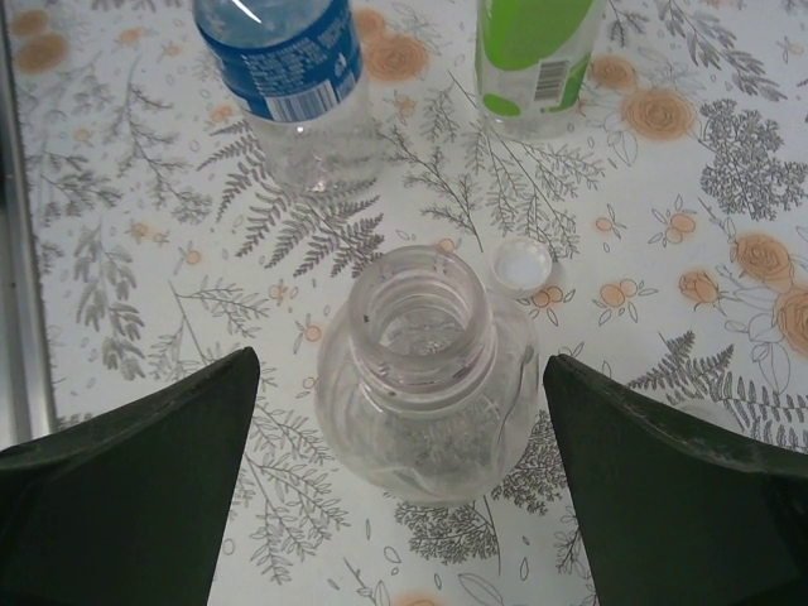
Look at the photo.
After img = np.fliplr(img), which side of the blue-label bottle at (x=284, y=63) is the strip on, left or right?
right
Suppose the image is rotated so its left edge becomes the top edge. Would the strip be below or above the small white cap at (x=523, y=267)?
above
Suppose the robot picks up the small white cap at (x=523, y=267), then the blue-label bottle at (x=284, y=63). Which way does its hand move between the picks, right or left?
left
